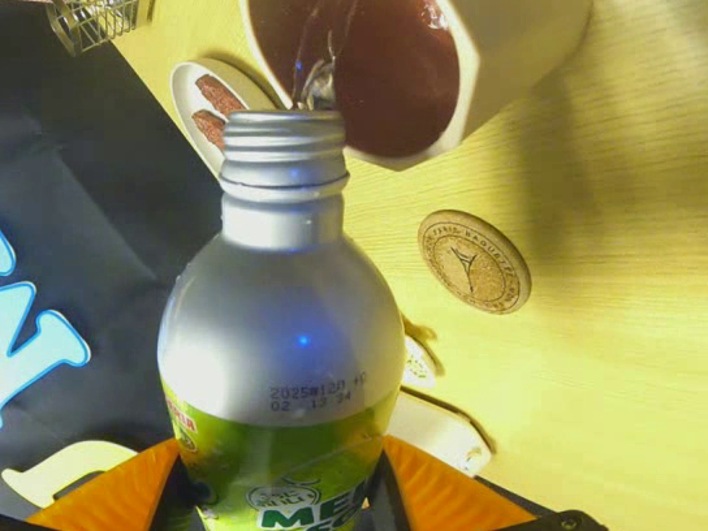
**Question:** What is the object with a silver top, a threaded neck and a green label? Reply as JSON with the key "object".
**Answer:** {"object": "bottle"}

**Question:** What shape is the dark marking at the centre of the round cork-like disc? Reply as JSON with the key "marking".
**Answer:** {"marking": "Eiffel Tower"}

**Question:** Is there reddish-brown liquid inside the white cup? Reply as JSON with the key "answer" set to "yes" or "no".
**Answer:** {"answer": "yes"}

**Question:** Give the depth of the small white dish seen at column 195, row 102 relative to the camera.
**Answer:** Approximately 45.0 centimetres.

